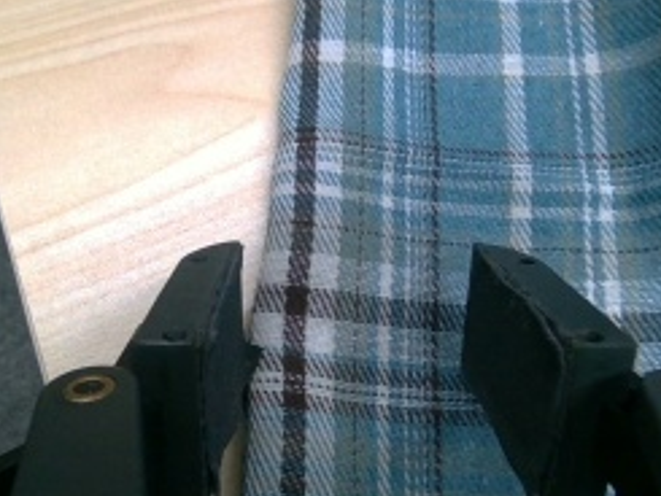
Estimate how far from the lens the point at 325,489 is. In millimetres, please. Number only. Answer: 99
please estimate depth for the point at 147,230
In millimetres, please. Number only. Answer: 120
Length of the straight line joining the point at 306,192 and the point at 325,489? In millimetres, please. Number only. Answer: 55
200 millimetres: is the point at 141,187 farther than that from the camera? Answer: No
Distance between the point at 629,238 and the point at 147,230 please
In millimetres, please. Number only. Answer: 96
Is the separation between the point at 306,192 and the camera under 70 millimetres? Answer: No
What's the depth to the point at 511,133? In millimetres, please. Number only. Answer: 123
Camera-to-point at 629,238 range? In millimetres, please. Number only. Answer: 114
